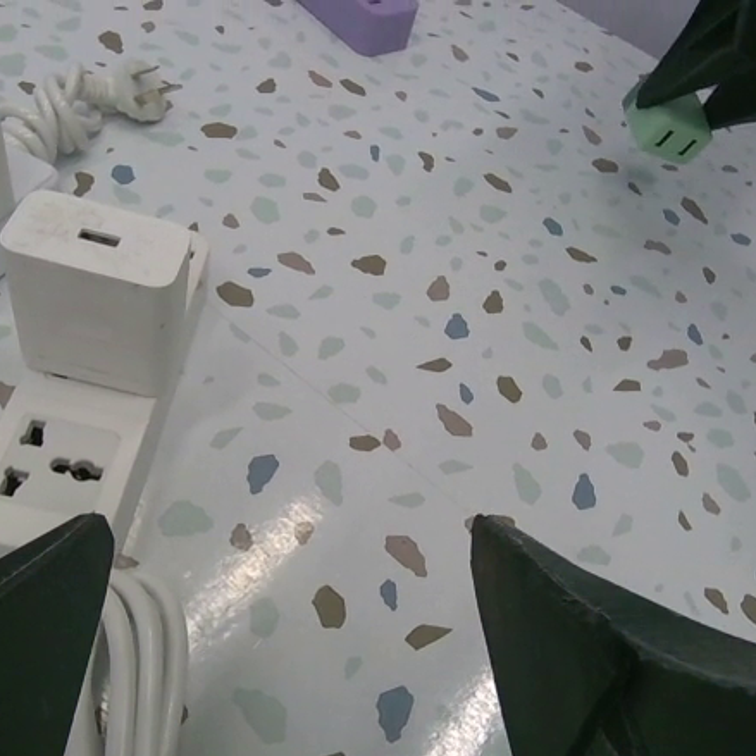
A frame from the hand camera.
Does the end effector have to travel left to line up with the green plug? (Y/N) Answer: N
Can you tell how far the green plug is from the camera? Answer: roughly 39.2 centimeters
